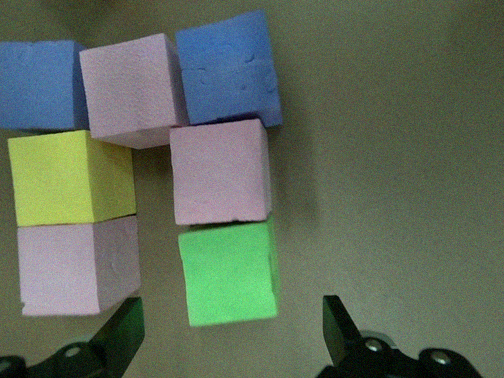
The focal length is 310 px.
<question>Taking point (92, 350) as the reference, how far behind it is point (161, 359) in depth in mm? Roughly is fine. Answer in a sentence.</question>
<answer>The front-to-back separation from point (92, 350) back to point (161, 359) is 160 millimeters.</answer>
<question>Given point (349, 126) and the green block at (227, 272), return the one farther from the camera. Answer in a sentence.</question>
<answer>Checking point (349, 126) against the green block at (227, 272), the farther from the camera turns out to be point (349, 126).</answer>
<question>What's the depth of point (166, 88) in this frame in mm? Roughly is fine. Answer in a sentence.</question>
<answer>Point (166, 88) appears at a camera distance of 194 millimeters.</answer>
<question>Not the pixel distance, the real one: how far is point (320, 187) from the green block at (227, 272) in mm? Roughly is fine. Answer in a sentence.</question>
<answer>Going straight from point (320, 187) to the green block at (227, 272) covers 102 millimeters.</answer>
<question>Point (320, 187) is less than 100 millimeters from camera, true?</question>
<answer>no</answer>
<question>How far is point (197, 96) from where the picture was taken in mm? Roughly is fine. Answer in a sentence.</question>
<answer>The scene depth at point (197, 96) is 194 millimeters.</answer>
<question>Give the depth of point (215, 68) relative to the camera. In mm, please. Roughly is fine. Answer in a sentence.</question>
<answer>The camera is separated from point (215, 68) by 191 millimeters.</answer>
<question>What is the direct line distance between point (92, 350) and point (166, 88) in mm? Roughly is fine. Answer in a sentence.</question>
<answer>The segment joining point (92, 350) and point (166, 88) has a length of 150 millimeters.</answer>
